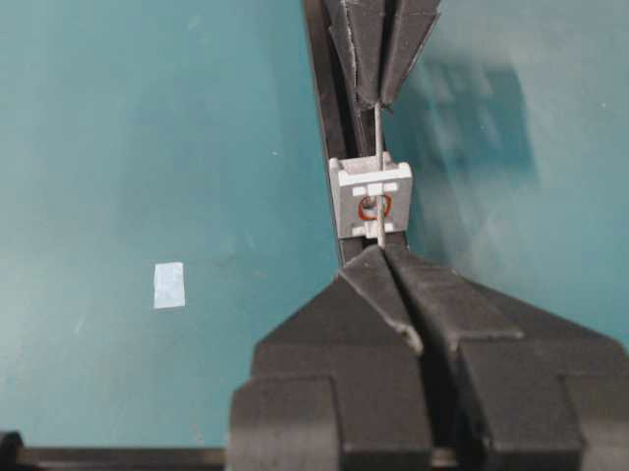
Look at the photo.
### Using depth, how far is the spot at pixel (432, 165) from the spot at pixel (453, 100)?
1.4 inches

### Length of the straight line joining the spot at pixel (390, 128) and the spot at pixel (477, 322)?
6.9 inches

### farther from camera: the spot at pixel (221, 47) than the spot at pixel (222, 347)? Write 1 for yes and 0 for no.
1

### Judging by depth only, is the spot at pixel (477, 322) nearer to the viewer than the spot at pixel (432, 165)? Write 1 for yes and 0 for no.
1

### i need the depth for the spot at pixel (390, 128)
10.1 inches

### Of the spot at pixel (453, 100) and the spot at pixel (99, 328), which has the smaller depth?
the spot at pixel (99, 328)

